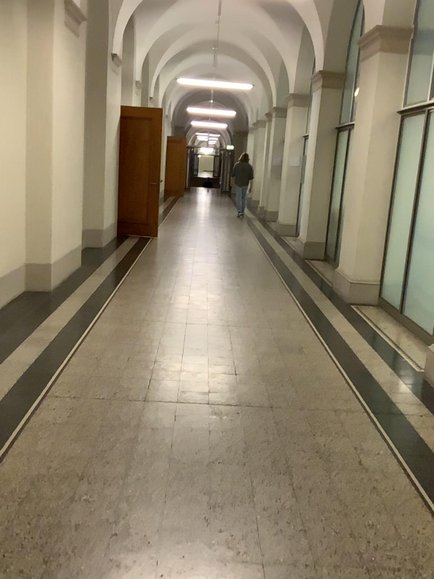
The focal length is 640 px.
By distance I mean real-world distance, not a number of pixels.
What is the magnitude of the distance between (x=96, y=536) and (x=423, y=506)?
1480mm

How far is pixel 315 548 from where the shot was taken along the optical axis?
2.54 meters

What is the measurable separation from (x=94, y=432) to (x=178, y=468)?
60cm

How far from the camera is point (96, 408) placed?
12.5ft

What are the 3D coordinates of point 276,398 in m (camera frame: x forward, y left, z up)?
(4.15, -0.39, -0.71)

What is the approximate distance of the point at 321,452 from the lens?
3422 millimetres

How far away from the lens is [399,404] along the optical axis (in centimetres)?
419

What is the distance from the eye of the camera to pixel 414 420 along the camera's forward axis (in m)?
3.96

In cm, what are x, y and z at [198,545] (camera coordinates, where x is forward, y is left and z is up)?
(253, 7, -102)

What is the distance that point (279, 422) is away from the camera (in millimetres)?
3781

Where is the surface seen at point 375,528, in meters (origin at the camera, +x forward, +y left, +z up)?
(2.72, -0.68, -1.02)

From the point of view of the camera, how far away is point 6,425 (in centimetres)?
349

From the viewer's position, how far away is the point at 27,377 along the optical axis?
4206 mm

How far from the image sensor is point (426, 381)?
473 cm
